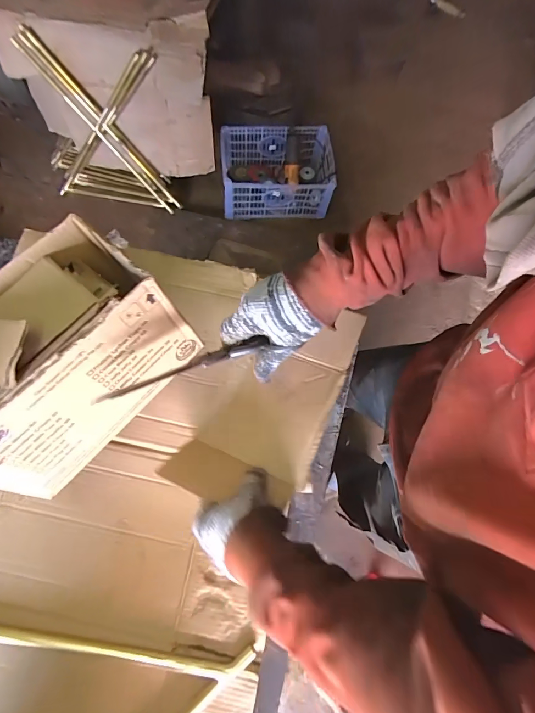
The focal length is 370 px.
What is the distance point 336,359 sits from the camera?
0.543 metres

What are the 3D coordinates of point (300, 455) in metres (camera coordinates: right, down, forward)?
(0.046, 0.137, 0.515)

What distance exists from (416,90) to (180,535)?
6.045ft

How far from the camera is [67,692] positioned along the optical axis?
44.6cm

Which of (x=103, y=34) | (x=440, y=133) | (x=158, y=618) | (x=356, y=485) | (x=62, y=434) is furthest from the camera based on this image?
(x=440, y=133)

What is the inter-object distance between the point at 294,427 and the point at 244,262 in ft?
3.126

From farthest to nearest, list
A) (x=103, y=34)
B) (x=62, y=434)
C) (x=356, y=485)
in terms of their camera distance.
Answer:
(x=103, y=34) → (x=356, y=485) → (x=62, y=434)

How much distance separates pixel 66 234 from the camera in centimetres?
45.7

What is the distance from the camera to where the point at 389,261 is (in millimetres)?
367

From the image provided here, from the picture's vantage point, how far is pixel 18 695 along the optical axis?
1.458 ft

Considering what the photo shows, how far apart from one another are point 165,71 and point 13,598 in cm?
124.8

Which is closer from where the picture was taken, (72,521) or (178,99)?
(72,521)

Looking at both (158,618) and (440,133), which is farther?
(440,133)

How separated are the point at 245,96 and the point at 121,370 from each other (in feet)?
4.367

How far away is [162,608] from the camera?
48.4cm

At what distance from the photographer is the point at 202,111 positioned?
3.715 feet

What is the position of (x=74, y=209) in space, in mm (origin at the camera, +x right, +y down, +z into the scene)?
(-692, -528, 1316)

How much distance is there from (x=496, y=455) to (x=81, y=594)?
513mm

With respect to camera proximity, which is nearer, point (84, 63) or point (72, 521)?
point (72, 521)

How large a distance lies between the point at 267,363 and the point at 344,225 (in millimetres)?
1204

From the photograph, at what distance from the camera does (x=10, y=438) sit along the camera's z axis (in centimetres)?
36.6

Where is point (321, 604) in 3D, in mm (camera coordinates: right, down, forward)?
(44, 204, 309)

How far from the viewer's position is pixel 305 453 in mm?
512
